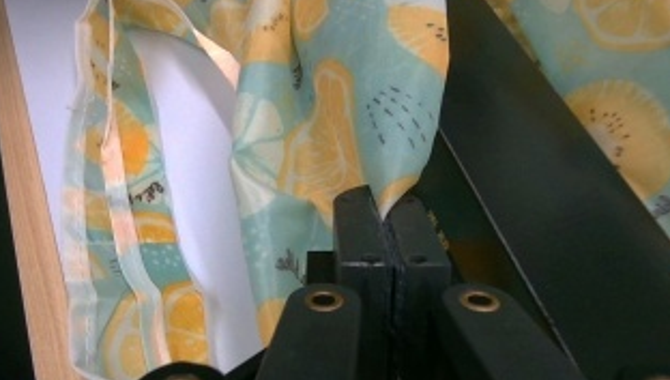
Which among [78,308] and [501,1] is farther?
[501,1]

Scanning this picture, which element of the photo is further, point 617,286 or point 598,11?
point 598,11

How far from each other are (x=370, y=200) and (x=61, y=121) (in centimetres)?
15.8

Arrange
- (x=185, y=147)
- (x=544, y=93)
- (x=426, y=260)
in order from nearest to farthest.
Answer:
1. (x=426, y=260)
2. (x=544, y=93)
3. (x=185, y=147)

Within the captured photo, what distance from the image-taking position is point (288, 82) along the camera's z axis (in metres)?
0.142

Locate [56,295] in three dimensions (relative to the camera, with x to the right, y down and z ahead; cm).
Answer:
(-10.0, 3.8, 16.5)

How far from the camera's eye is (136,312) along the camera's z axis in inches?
6.08

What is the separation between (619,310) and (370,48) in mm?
86

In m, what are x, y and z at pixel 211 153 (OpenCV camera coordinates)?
(-0.052, -0.015, 0.195)

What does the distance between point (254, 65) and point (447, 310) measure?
0.100 m

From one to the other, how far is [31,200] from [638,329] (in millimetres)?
208

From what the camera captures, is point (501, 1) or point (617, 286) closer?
point (617, 286)

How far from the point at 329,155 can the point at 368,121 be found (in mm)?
23

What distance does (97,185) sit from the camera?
0.576 ft

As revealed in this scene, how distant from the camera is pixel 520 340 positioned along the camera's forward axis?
60mm

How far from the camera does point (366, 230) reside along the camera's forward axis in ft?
0.287

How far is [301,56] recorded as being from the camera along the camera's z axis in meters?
0.139

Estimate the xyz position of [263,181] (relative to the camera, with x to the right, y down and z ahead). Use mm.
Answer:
(-21, -2, 136)

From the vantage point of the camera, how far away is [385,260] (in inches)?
3.12

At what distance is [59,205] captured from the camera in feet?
0.585

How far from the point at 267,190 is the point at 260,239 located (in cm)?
1.5

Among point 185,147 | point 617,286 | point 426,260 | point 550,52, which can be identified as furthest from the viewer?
point 185,147

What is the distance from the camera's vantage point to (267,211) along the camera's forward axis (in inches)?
5.19
